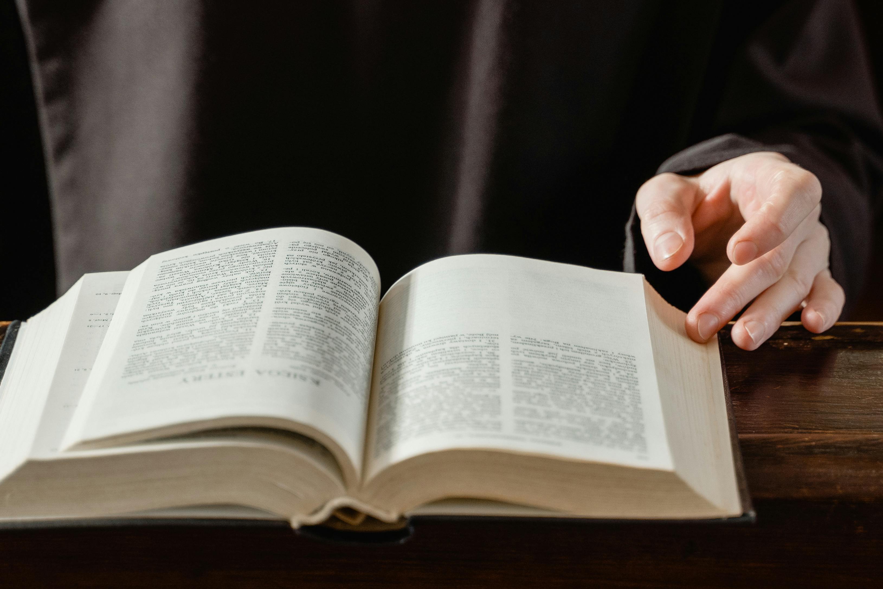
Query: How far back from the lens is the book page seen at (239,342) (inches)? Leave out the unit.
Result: 12.8
